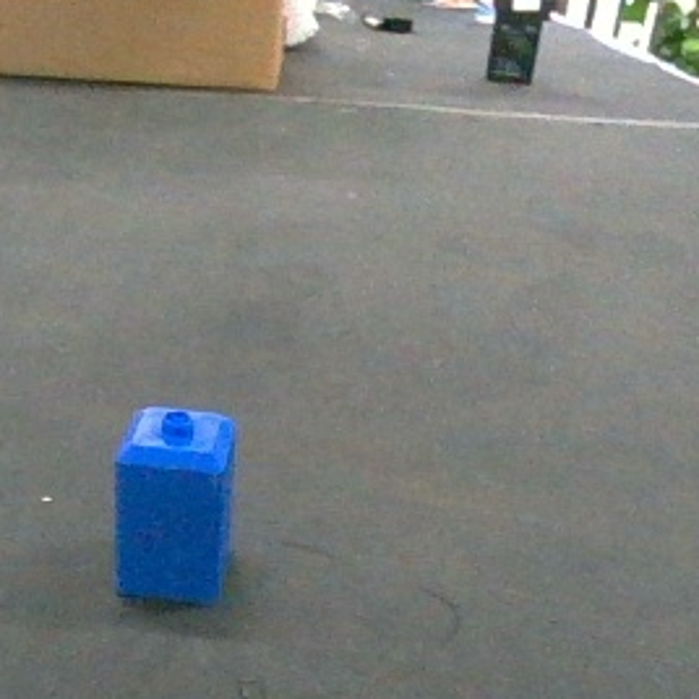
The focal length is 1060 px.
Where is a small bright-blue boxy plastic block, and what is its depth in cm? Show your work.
Pixel: (173, 468)
Edge pixels: (174, 410), (174, 601)
Apparent size = 601 - 410 = 191 px
Actual size ≈ 8.2 cm
Depth = focal length · actual size / apparent size = 1060 · 8.2 / 191 = 45.5 cm
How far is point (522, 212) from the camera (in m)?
1.03
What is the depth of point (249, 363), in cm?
68.2
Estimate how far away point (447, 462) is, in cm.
57.8
